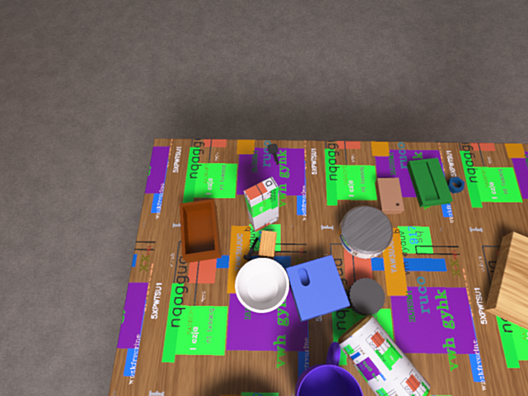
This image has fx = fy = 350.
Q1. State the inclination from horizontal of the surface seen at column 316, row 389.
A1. around 0 deg

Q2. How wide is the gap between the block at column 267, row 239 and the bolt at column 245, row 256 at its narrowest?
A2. around 0.4 cm

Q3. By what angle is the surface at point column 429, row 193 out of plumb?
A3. around 89 deg

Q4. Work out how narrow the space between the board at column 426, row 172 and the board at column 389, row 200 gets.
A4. around 3.0 cm

